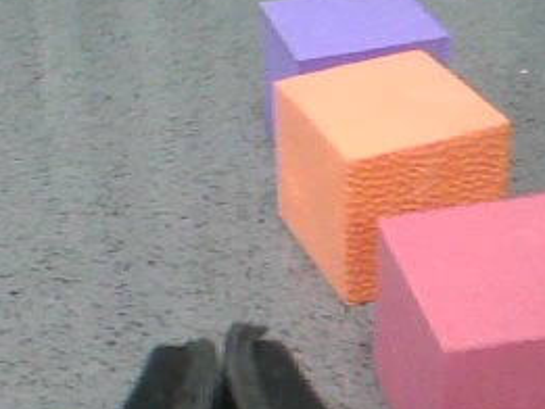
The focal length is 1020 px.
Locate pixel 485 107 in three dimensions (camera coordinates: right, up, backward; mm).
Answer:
(71, 32, -345)

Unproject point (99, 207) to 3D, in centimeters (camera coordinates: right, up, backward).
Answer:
(-7.1, -0.1, -41.5)

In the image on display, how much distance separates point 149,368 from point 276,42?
31.5 centimetres

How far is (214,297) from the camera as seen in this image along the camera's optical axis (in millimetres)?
364

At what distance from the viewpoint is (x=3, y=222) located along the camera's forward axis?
40.9 centimetres

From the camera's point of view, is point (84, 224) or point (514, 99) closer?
point (84, 224)

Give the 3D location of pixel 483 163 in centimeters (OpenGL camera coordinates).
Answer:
(6.9, 1.4, -34.1)

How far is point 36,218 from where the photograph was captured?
410mm

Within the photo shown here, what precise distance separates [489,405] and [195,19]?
1.174 feet

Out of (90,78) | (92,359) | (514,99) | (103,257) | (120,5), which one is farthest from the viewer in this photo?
(120,5)

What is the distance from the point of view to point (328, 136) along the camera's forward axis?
33.5 centimetres

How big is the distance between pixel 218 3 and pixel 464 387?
0.38 meters

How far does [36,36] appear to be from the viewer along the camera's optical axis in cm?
56.2

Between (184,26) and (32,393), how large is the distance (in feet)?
0.94

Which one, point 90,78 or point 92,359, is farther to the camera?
point 90,78

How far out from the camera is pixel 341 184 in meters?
0.33

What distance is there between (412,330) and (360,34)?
6.41 inches

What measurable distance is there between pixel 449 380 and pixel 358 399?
0.07 meters

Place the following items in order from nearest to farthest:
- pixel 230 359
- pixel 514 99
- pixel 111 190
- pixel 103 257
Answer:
pixel 230 359 → pixel 103 257 → pixel 111 190 → pixel 514 99

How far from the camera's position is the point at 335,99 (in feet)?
1.17

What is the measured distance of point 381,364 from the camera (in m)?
0.32

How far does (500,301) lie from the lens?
0.859ft

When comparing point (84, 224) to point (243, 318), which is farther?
point (84, 224)
